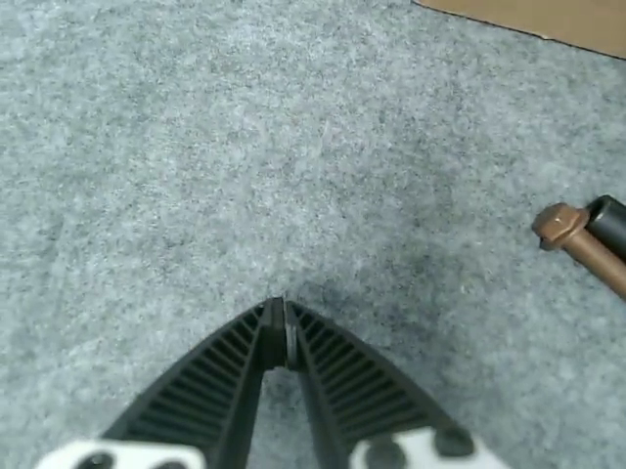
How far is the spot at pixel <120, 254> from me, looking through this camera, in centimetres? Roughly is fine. Roughly 15 cm.
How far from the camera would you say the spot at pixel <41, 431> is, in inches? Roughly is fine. It's 5 in away.
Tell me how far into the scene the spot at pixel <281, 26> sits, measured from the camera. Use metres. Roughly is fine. Estimated at 0.18 m.
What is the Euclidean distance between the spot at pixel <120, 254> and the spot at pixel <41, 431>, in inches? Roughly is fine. That's roughly 2 in.
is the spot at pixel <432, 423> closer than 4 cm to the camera nope
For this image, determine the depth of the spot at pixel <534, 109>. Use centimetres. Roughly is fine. 18 cm.
